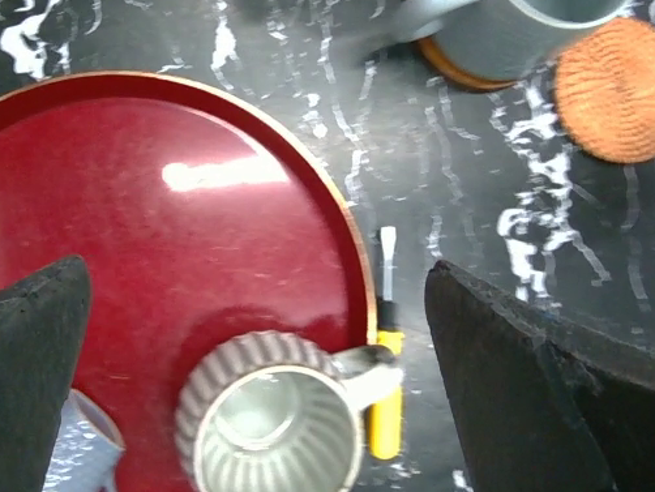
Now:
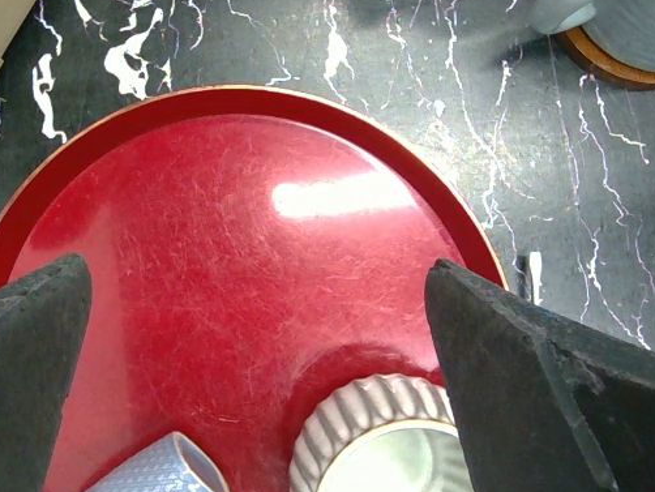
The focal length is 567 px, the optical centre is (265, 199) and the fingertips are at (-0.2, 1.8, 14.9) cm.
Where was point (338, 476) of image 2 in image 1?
[217, 414]
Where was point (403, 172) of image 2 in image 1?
[283, 158]
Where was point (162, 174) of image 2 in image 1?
[58, 151]
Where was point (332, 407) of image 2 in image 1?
[212, 360]
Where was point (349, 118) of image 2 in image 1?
[235, 107]
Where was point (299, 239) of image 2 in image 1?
[187, 214]
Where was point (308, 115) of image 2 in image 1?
[198, 102]
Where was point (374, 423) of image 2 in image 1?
[248, 370]
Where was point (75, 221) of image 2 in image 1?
out of view
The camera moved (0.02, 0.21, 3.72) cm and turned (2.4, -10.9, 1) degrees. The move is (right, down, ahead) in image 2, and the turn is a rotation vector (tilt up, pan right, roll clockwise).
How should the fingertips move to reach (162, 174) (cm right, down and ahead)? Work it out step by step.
In image 1: (58, 151)
Lens distortion: small
Corrected for the turn = (58, 151) rotated by (-2.4, 10.9, -1) degrees = (173, 179)
Disparity in x = 173 - 162 = 11 px
Pixels from centre = 173 - 265 = -92 px
Depth = (focal length · move right - pixels from centre · move ahead) / disparity = (567 · 0.02 - (-92) · 3.72) / 11 = (11.34 - (-342.24)) / 11 = 353.58 / 11 = 32.1 cm
Right of the camera = (x - centre x) · depth / focal length = (162 - 265) · 32.1 / 567 = -5.8 cm
Down from the camera = (y - centre y) · depth / focal length = (174 - 199) · 32.1 / 567 = -1.4 cm
Offset = (right, down, depth) - fingertips = (-5.8, -1.4, 32.1) - (-0.2, 1.8, 14.9) = (-5.6, -3.2, 17.2) cm
Between the fingers? no
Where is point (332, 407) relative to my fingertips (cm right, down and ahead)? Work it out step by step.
In image 1: (212, 360)
Lens distortion: small
Corrected for the turn = (212, 360) rotated by (-2.4, 10.9, -1) degrees = (323, 386)
Disparity in y = 386 - 407 = -21 px
Pixels from centre = 386 - 199 = 187 px
Depth = (focal length · move down - pixels from centre · move ahead) / disparity = (567 · 0.21 - 187 · 3.72) / (-21) = (119.07 - 695.64) / (-21) = -576.57 / (-21) = 27.5 cm
Right of the camera = (x - centre x) · depth / focal length = (332 - 265) · 27.5 / 567 = 3.2 cm
Down from the camera = (y - centre y) · depth / focal length = (407 - 199) · 27.5 / 567 = 10.1 cm
Offset = (right, down, depth) - fingertips = (3.2, 10.1, 27.5) - (-0.2, 1.8, 14.9) = (3.4, 8.3, 12.6) cm
Between the fingers? no
